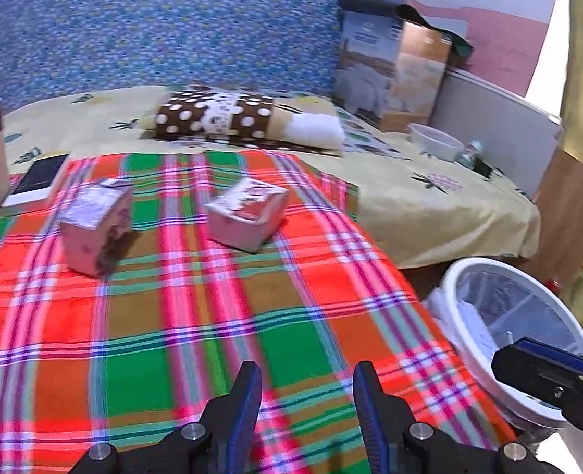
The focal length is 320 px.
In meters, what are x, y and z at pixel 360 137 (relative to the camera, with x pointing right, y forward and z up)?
(0.232, 1.057, 0.347)

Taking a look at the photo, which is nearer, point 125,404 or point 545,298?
point 125,404

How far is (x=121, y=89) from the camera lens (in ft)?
3.642

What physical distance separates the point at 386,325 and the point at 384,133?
1124mm

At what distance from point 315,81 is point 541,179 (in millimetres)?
1085

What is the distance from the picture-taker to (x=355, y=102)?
1330 millimetres

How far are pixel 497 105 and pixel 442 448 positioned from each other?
1372 mm

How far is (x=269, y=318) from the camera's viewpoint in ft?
0.738

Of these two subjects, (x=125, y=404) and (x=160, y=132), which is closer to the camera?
(x=125, y=404)

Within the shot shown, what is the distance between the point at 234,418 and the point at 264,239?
0.217 m

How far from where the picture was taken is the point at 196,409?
15.8cm

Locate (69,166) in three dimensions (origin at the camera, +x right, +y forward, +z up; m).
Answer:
(-0.320, 0.377, 0.116)

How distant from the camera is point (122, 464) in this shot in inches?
2.34

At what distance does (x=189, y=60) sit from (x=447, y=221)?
118.2cm

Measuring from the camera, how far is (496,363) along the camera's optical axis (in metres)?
0.121

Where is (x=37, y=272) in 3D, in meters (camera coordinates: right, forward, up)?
(-0.220, 0.212, -0.020)

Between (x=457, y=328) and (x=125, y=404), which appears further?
(x=457, y=328)

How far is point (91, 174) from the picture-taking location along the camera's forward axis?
35.1cm

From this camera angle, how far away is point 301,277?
267 mm

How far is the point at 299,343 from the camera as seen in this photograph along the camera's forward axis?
0.211 m

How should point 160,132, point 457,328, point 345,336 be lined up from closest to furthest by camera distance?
point 345,336 → point 457,328 → point 160,132

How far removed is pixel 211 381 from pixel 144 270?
0.379 ft

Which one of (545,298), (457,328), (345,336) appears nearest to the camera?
(345,336)
